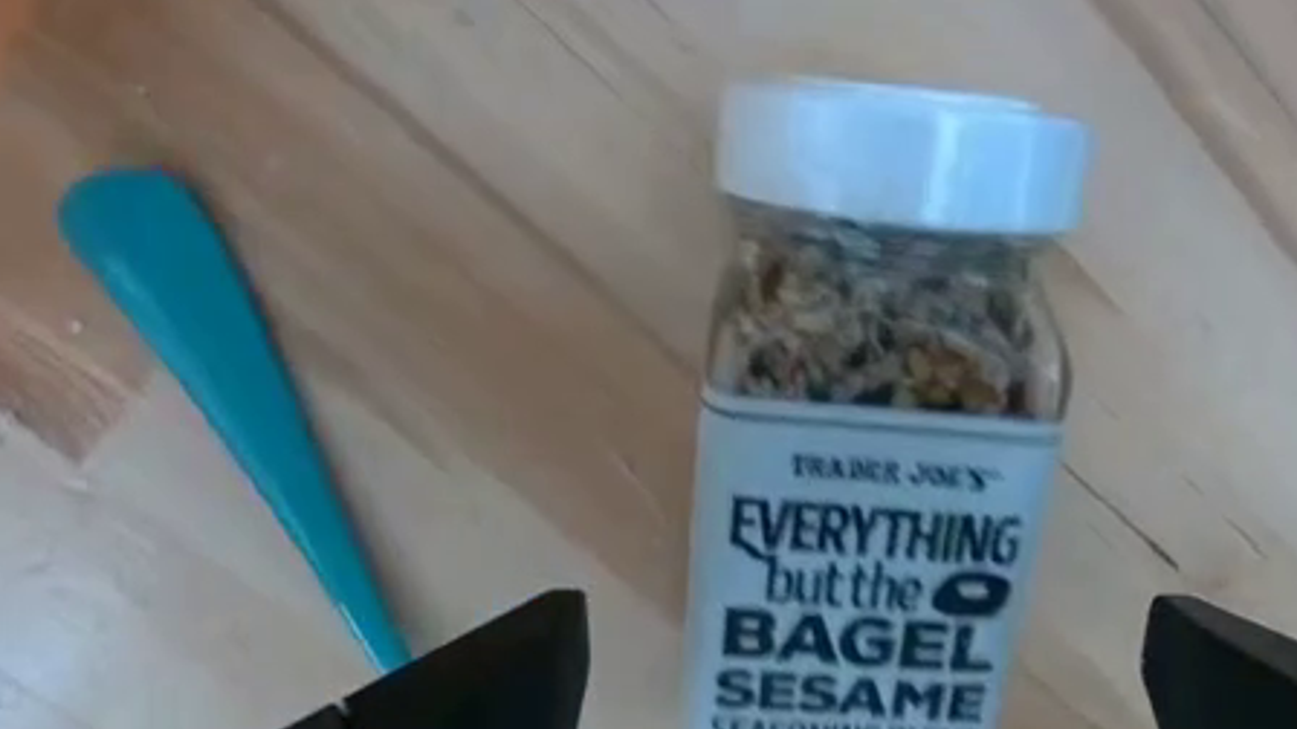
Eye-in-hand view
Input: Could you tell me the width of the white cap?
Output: Roughly 1.4 centimetres
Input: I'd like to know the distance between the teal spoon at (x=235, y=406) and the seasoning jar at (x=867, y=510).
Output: Roughly 10.1 centimetres
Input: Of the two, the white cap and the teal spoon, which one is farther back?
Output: The teal spoon
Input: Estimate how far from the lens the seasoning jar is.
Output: Roughly 11.1 centimetres
